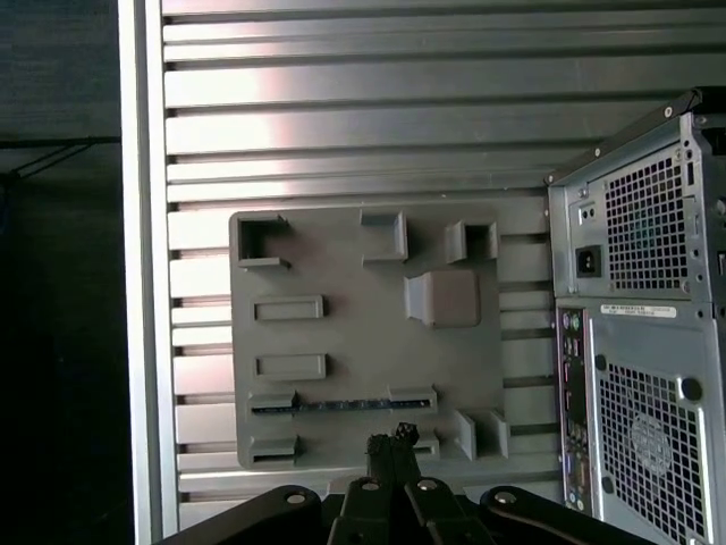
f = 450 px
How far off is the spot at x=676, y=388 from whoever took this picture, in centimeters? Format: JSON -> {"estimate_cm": 22.9}
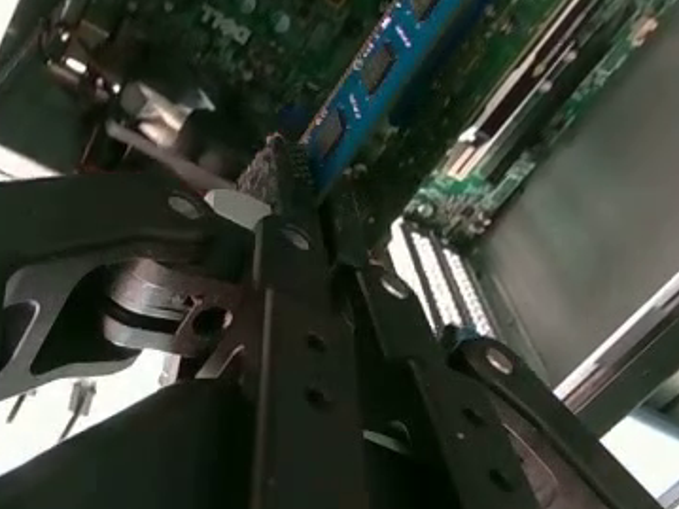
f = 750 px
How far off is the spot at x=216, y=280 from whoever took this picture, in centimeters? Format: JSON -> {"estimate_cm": 11.4}
